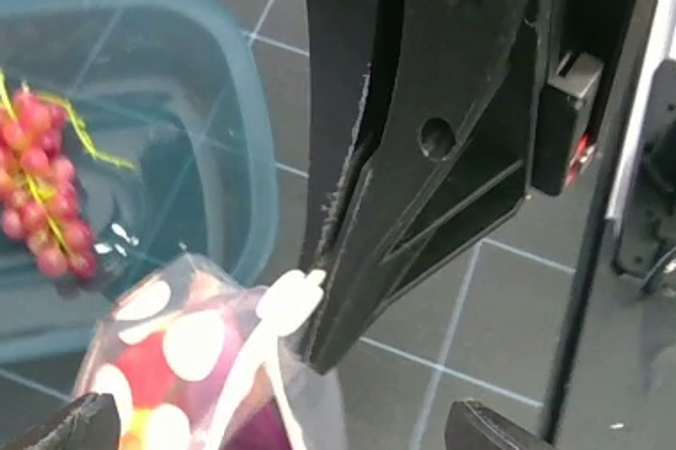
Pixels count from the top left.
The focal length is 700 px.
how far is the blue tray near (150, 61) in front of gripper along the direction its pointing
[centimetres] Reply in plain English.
40.1 cm in the pointing direction.
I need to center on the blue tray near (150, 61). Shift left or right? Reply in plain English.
Left, as far as I can tell.
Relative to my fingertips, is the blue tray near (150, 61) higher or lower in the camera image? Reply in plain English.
The blue tray near (150, 61) is higher in the camera image.
